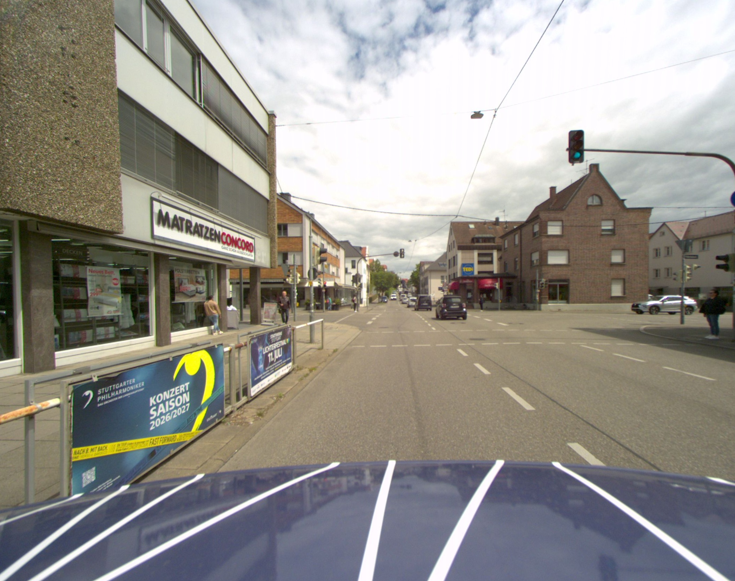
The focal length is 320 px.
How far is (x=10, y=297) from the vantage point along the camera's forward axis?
21.1 ft

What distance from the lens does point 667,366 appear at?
6724 millimetres

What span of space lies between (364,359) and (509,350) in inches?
171

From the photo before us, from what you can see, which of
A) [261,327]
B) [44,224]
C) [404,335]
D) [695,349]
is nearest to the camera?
[44,224]

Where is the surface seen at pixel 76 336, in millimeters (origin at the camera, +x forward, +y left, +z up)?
(8413, 7017, -1143)

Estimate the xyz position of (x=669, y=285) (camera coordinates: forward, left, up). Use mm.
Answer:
(36094, -37142, 661)

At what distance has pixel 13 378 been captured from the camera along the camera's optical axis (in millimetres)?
6444

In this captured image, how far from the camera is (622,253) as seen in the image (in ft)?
97.4

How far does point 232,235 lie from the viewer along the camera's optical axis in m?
13.3

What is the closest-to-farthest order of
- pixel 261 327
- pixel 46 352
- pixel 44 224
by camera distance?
pixel 44 224, pixel 46 352, pixel 261 327

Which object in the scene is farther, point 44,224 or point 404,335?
point 404,335

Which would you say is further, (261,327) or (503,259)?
(503,259)

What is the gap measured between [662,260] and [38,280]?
53136 millimetres

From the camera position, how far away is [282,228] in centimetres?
3597

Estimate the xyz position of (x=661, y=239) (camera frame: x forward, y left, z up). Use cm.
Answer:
(3729, -3717, 647)

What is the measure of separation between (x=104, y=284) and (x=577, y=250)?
35119mm

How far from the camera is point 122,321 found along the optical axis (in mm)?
10022

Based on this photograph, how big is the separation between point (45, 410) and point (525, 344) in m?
11.0

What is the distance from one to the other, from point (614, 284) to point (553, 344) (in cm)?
2708

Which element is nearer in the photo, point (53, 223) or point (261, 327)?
point (53, 223)

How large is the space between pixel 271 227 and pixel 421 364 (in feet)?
40.1

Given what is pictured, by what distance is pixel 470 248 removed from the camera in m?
52.9

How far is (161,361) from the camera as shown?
8414 mm
